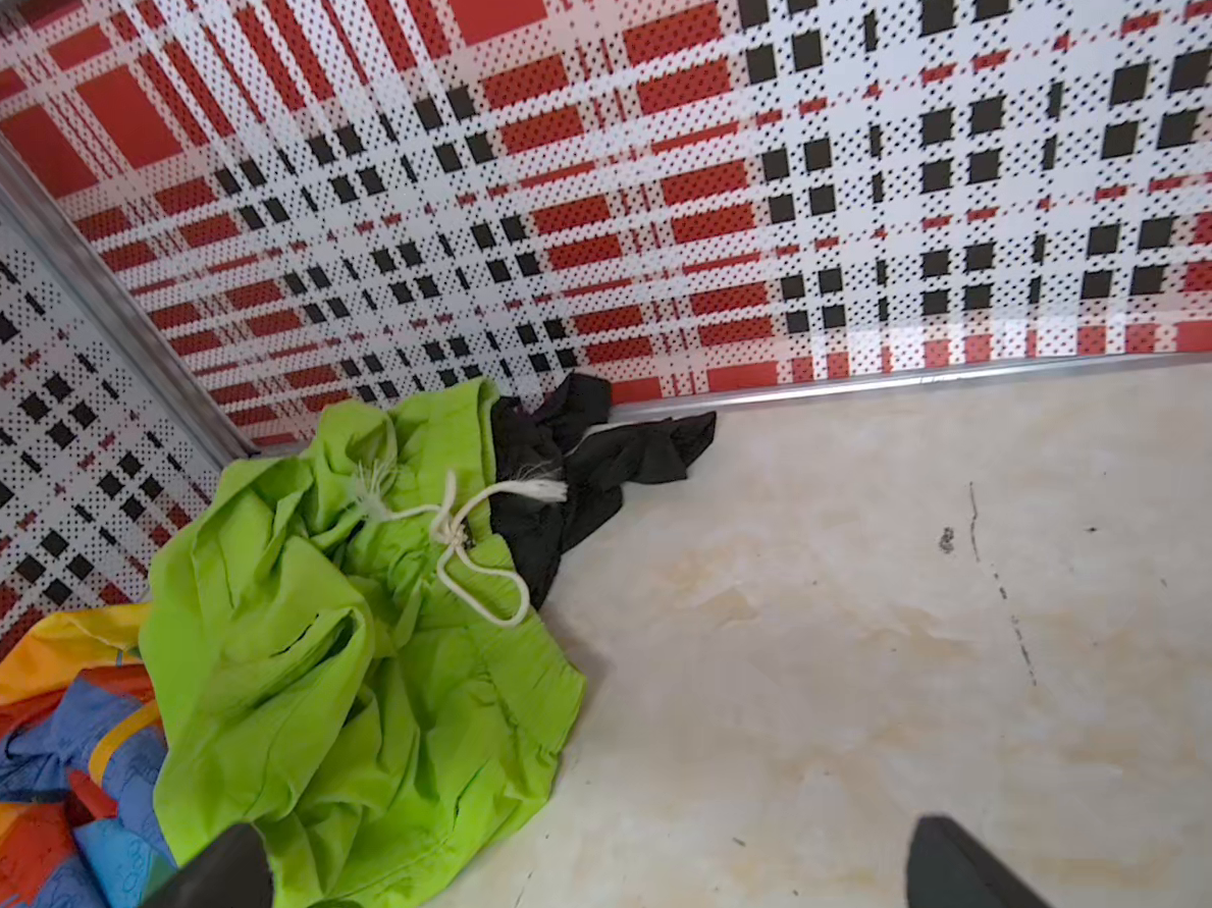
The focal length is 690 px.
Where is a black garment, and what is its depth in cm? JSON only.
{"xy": [641, 454], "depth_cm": 55.4}
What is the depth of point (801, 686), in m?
0.404
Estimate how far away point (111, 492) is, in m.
0.761
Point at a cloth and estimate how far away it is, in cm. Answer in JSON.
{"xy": [37, 857], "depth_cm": 42.3}
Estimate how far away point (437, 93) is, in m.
0.538
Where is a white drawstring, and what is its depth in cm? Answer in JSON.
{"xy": [452, 522], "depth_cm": 46.0}
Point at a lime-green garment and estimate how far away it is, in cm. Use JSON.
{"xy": [370, 722], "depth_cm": 40.7}
